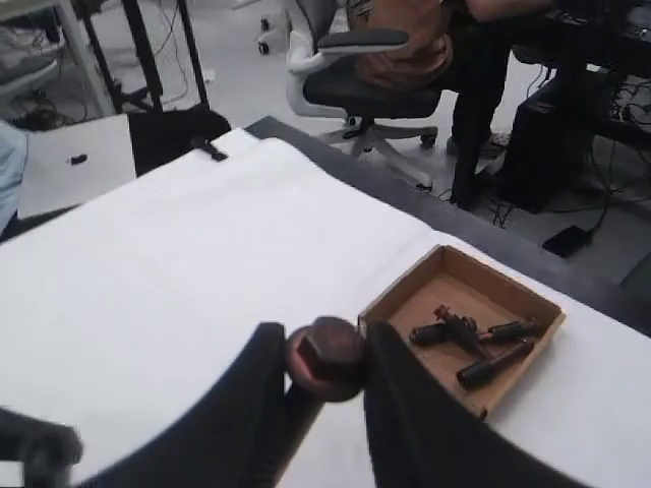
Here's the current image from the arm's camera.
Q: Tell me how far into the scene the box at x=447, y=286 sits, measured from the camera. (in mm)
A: 591 millimetres.
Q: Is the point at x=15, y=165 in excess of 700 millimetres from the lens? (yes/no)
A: Yes.
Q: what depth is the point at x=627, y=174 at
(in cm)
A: 188.1 centimetres.
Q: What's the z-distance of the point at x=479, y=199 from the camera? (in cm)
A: 179.4 centimetres.
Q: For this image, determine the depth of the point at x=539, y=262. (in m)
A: 0.621 metres.
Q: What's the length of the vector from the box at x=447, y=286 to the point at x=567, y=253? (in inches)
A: 45.7 inches.
